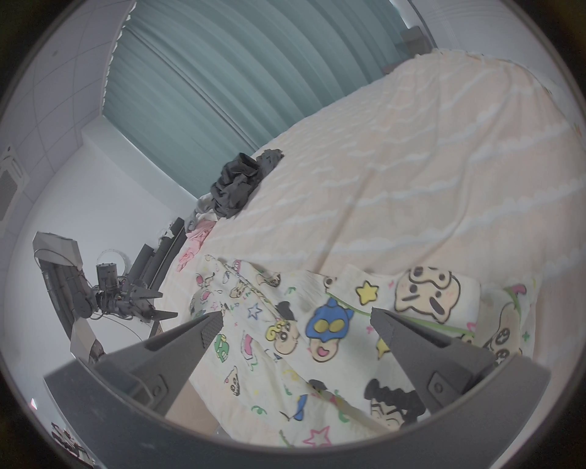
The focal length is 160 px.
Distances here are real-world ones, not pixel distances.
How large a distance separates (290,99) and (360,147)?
1.268m

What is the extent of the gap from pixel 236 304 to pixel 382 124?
0.484 meters

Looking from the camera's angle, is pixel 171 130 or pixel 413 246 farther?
pixel 171 130

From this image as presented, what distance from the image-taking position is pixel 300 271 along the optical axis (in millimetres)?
206

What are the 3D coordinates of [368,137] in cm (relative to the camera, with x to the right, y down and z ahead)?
(17.4, -22.2, 30.5)

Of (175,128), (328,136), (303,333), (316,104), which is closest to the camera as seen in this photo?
(303,333)

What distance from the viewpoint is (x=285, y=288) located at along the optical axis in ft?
0.656

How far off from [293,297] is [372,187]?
0.198 metres

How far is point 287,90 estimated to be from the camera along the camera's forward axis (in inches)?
41.16

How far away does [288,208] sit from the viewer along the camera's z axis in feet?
1.162

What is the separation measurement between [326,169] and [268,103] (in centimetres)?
134.5

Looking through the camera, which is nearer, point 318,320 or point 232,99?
point 318,320

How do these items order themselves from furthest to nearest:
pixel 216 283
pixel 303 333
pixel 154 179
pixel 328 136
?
pixel 154 179, pixel 328 136, pixel 216 283, pixel 303 333

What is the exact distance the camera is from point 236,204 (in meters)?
0.553

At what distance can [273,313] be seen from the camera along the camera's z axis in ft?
0.593

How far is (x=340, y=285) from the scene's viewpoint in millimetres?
146

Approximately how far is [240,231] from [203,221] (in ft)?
1.265

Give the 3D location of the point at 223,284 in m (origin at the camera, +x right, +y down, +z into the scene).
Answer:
(-0.143, 0.104, 0.306)

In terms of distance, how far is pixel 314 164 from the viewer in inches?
16.10

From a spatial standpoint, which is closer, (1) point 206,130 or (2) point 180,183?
(1) point 206,130

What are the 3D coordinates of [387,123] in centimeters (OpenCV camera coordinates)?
(21.9, -25.8, 28.5)

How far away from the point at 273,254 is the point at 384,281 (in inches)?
7.98

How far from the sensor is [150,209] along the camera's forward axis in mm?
1892
